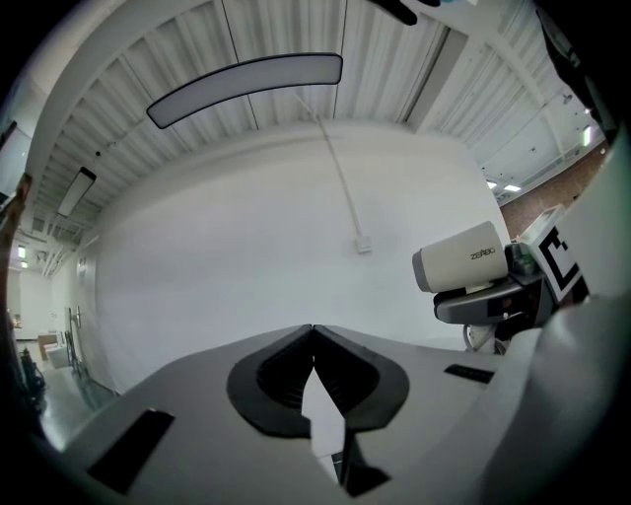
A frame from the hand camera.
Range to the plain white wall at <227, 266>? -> roughly 71.2 centimeters
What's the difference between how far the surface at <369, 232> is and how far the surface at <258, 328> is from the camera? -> roughly 10.3 centimeters
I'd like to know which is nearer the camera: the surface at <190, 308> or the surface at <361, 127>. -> the surface at <190, 308>
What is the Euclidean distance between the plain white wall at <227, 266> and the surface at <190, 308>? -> roughly 34.2 centimeters
